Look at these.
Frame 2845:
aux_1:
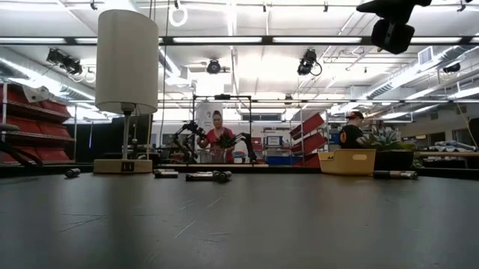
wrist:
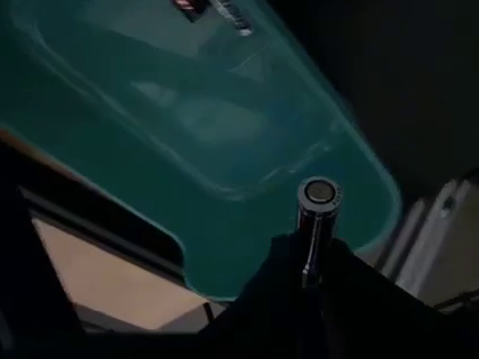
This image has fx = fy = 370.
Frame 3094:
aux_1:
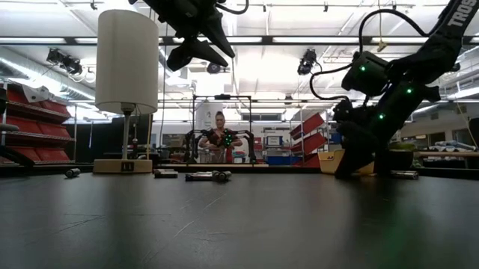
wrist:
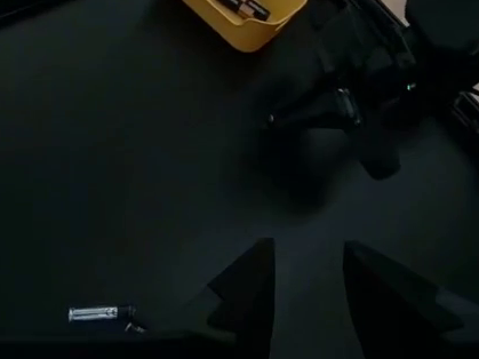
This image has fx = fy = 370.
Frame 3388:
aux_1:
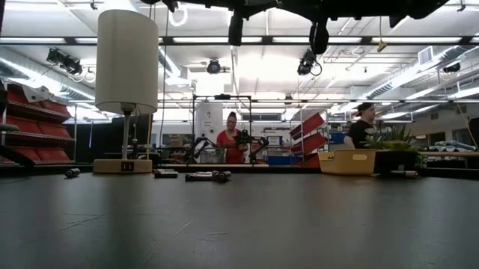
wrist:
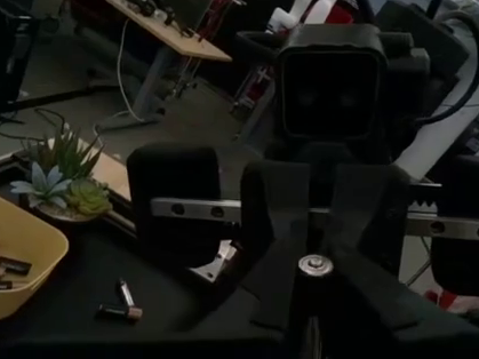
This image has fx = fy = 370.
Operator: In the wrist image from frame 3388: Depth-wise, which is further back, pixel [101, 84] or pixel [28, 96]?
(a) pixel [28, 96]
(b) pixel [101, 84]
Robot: b
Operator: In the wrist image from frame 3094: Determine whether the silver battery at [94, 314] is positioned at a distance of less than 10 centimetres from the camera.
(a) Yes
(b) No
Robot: b
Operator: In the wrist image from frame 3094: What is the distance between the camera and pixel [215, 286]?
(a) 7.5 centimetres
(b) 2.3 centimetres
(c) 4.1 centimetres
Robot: a
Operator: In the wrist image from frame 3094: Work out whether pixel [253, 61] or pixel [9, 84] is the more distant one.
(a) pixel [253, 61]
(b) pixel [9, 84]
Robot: a
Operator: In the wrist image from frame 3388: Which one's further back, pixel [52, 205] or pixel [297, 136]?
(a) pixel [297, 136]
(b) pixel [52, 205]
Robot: b
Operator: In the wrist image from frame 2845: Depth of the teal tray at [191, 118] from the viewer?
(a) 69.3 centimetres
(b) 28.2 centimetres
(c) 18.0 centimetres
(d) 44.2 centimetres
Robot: c
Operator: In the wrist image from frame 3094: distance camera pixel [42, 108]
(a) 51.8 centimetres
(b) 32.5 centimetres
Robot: b
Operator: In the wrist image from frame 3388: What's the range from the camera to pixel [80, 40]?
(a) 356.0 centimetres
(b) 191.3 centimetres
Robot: a
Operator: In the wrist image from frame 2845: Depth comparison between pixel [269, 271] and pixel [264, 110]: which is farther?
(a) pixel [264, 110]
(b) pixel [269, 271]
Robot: a
